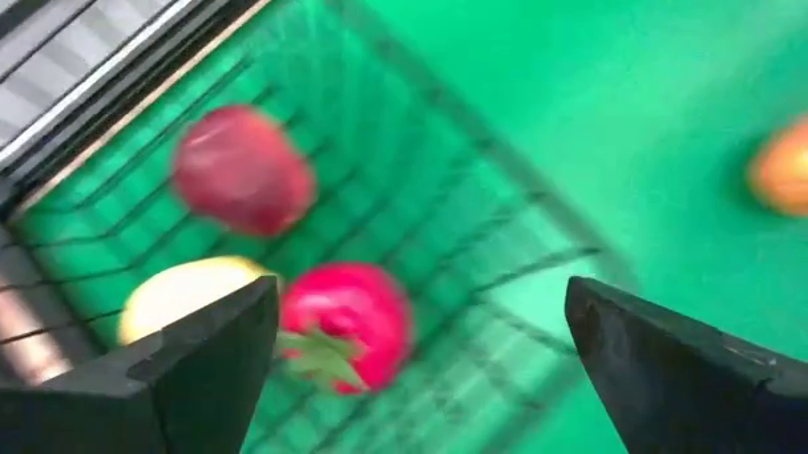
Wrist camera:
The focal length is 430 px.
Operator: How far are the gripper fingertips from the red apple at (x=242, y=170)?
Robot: It measures 15 cm.
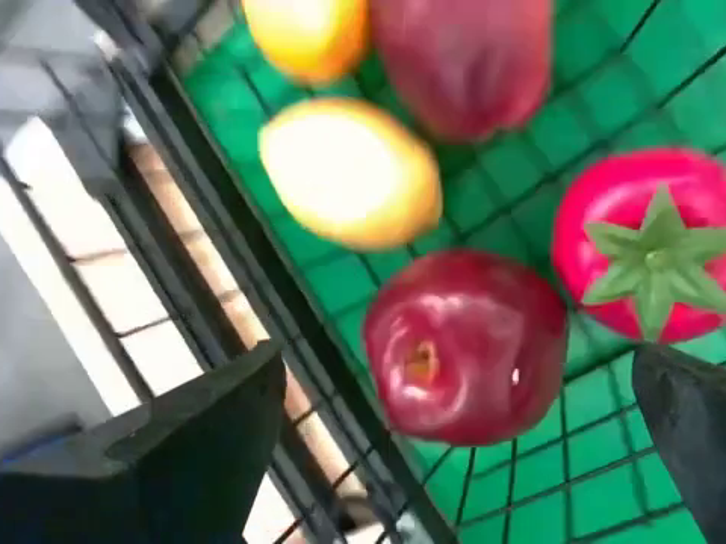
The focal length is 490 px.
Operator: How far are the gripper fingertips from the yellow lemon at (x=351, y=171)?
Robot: It measures 10 cm.
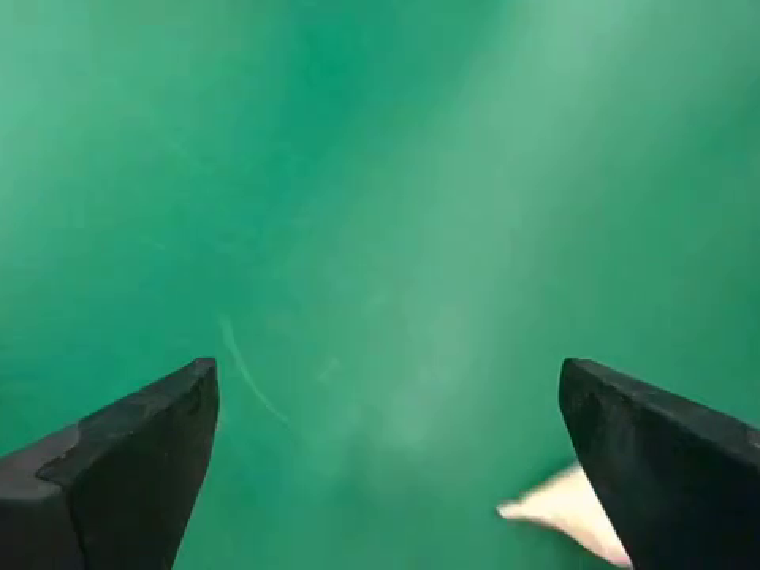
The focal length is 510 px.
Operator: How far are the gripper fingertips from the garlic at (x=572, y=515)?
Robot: It measures 17 cm.
